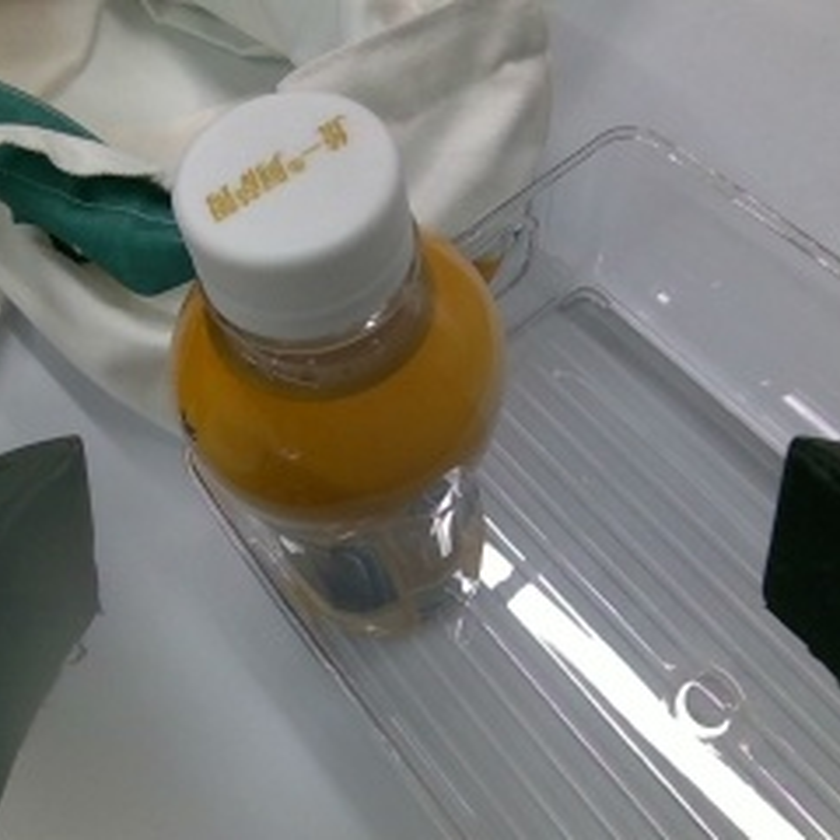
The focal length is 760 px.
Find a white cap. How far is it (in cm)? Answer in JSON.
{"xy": [292, 190], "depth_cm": 9.2}
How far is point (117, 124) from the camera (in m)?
0.33
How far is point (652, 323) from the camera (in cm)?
26.8
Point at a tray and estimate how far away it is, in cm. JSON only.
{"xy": [610, 705], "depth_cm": 21.8}
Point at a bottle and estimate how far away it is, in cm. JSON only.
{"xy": [337, 348], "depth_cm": 10.5}
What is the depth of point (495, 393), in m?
0.13
